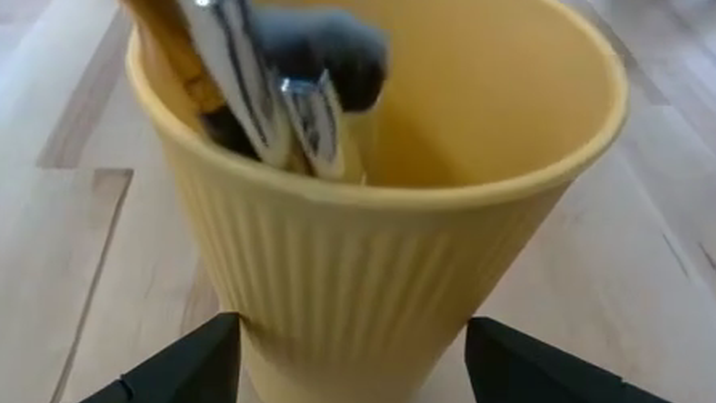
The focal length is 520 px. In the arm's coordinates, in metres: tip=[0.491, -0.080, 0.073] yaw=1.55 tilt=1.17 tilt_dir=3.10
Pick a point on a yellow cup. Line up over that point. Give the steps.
Yellow cup: at (376, 193)
Spot straight below the gripper: (346, 390)
Gap right in the picture ≈ -0.004 m
Gap up in the picture ≈ -0.015 m, ignoring height (the point only appears above the landing spot because of the viewpoint)
Picture right, in the arm's axes = (cos(yaw), sin(yaw)) = (cos(1.55), sin(1.55)) = (0.021, 1.000)
Picture up, in the arm's axes = (-sin(yaw), cos(yaw)) = (-1.000, 0.021)
Move = gap right × picture right + gap up × picture up = -0.004 × (0.021, 1.000) + (-0.015) × (-1.000, 0.021) = (0.015, -0.004) m
Goal = tip + move = (0.491, -0.080) + (0.015, -0.004) = (0.506, -0.084) m
Distance to move = √(0.015² + (-0.004)²) = 0.016 m
Lined up already (within 0.02 m)? 0.016 < 0.02, so yes
